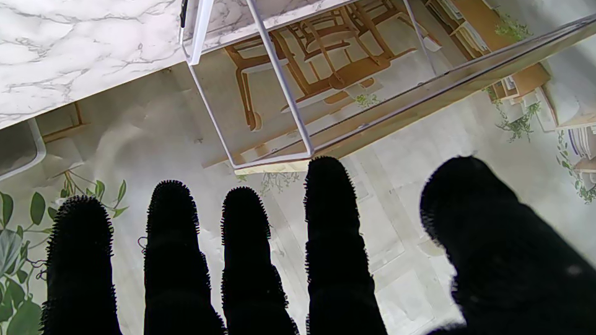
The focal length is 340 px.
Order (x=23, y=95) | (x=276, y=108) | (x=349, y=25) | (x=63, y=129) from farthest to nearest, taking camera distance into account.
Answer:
1. (x=349, y=25)
2. (x=276, y=108)
3. (x=63, y=129)
4. (x=23, y=95)

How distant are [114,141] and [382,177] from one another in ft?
1.94

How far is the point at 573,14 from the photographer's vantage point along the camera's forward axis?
3.771 ft

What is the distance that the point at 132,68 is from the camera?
427mm

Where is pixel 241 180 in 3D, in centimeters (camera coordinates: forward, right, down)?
(72.0, -12.3, 2.8)

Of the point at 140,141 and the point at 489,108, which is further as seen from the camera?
the point at 489,108

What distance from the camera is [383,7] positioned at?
973 millimetres

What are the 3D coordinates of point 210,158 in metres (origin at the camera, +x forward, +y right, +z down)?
(0.711, -0.189, -0.019)

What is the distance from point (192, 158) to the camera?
0.70m

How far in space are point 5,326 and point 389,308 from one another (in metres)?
0.75

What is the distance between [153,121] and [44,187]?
238 millimetres

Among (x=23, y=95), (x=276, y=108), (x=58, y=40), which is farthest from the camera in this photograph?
(x=276, y=108)

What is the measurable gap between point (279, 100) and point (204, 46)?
1.181 feet

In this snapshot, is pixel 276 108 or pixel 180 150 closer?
pixel 180 150

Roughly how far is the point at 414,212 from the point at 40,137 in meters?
0.81

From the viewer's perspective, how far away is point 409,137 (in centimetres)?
85.6

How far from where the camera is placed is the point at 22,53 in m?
0.27

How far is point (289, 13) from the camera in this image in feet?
1.63

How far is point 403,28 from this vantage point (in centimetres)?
96.6

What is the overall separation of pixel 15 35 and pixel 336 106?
67.9 centimetres

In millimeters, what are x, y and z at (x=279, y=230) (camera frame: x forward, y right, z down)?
(710, -40, 130)

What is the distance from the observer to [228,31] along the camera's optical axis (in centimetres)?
45.6
